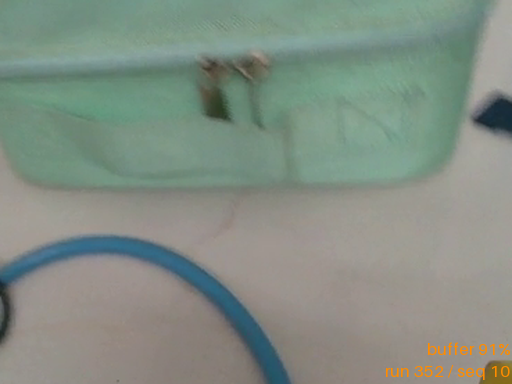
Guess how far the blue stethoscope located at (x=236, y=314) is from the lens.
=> Approximately 23.0 centimeters.
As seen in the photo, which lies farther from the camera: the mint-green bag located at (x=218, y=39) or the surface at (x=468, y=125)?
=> The surface at (x=468, y=125).
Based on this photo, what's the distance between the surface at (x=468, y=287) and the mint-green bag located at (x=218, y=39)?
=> Approximately 14.2 centimeters.
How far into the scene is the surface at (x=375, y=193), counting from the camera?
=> Approximately 27.0 centimeters.
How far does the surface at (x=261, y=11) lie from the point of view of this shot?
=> Approximately 22.5 centimeters.
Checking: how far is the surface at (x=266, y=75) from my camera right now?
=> Approximately 21.9 centimeters.
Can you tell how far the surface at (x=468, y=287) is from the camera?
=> Approximately 23.2 centimeters.
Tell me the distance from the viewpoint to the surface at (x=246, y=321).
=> Approximately 22.7 centimeters.
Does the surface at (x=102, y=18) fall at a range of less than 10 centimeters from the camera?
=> Nope.
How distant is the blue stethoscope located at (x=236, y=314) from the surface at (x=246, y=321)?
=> Approximately 0.5 centimeters.
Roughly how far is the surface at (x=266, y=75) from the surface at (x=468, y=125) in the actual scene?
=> Approximately 12.7 centimeters.
